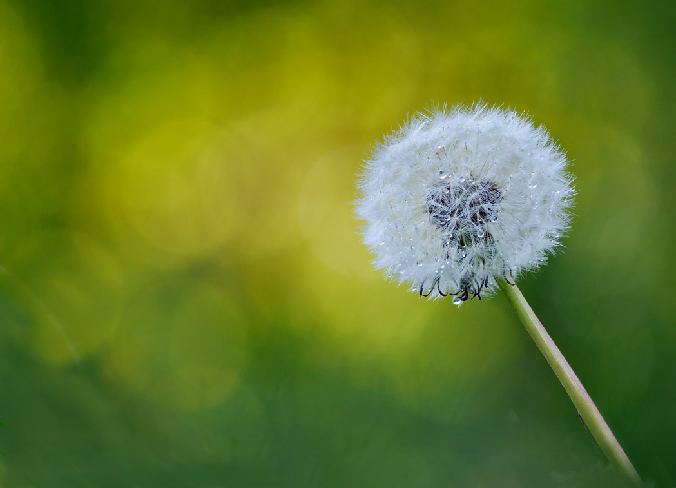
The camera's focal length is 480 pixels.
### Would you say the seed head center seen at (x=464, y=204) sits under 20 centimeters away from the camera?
Yes.

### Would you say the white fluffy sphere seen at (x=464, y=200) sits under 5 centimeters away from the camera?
No.

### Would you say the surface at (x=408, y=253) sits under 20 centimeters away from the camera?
Yes.

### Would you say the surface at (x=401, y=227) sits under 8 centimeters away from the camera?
No.

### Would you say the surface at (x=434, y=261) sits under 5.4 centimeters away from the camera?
No.

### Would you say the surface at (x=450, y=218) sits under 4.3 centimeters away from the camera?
No.

